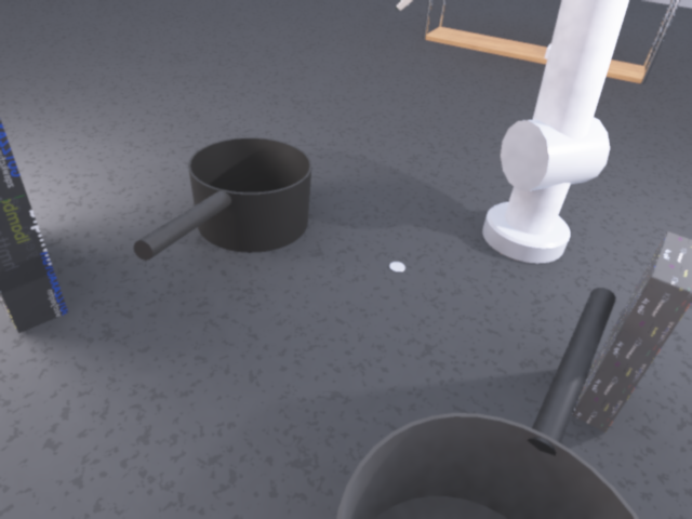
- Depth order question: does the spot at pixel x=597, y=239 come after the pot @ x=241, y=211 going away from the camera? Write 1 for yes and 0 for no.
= 1
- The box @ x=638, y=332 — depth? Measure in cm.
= 44.3
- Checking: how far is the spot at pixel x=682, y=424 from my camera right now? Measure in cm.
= 53.0
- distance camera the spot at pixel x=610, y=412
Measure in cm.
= 49.8
